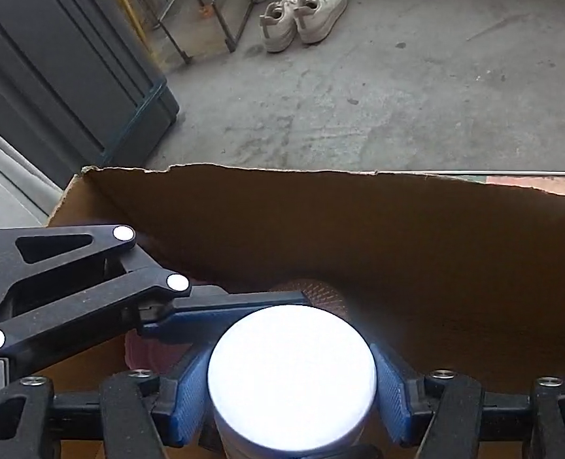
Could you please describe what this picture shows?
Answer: A black and blue gripper holds a white-topped round object over an open cardboard box, with a grey floor, a dark piece of furniture and a pair of shoes beyond it.
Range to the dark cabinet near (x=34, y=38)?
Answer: about 887 millimeters
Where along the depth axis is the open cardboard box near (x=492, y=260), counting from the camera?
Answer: about 167 millimeters
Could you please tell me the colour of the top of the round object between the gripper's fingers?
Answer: It is white.
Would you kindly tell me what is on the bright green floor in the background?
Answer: The floor is actually grey; a pair of shoes is on it.
